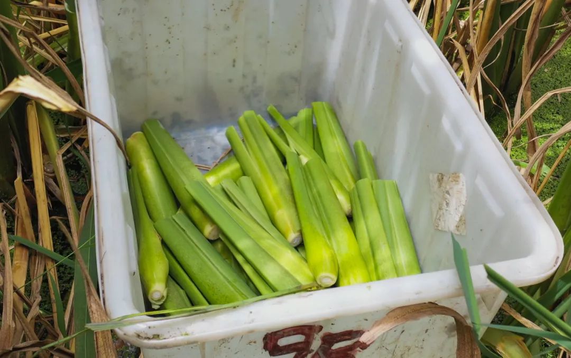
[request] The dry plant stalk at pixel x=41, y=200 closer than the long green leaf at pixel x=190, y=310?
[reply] No.
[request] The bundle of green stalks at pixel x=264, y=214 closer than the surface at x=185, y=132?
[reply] Yes.
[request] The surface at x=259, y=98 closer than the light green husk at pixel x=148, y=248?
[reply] No.
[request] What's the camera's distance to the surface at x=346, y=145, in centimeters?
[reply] Approx. 151.5 centimeters.
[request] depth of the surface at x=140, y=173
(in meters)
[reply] Approx. 1.414 meters.
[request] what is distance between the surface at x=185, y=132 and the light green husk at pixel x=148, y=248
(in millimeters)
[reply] Approx. 379 millimeters.
